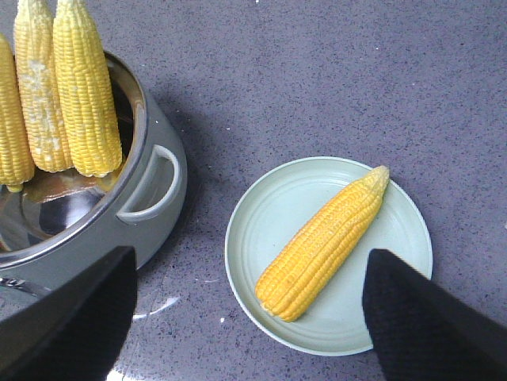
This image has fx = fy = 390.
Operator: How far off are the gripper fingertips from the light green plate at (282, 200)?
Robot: Approximately 30.7 cm
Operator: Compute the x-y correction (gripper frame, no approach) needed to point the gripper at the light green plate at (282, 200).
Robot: 3.5 cm right, then 10.5 cm down
